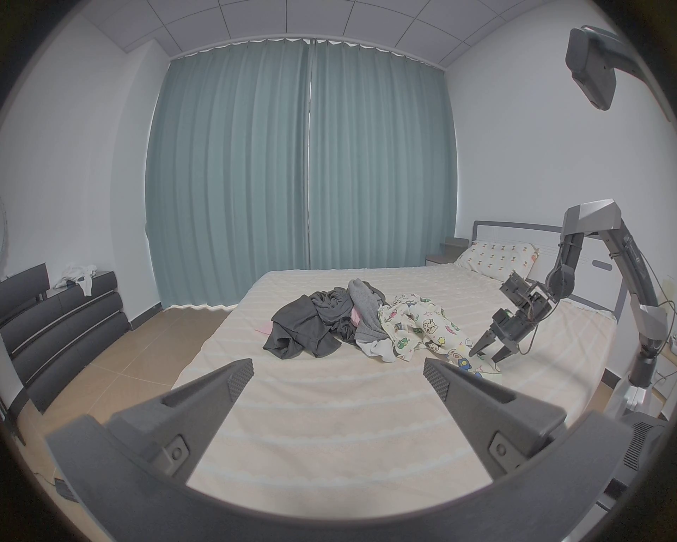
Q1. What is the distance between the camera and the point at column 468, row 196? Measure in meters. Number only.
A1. 1.624

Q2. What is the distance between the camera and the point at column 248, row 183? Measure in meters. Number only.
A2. 1.406

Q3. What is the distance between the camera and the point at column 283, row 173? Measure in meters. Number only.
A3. 1.424

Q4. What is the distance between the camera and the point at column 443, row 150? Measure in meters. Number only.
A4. 1.635

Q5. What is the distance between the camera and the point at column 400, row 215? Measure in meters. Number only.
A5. 1.722

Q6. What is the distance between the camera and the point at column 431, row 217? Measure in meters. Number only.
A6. 1.842

